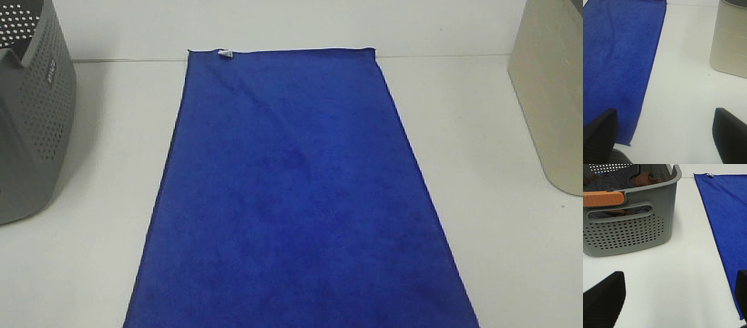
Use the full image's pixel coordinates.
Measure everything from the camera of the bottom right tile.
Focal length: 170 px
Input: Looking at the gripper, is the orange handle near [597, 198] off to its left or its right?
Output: Easy: left.
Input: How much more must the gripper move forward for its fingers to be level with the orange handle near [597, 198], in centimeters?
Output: 18.4 cm ahead.
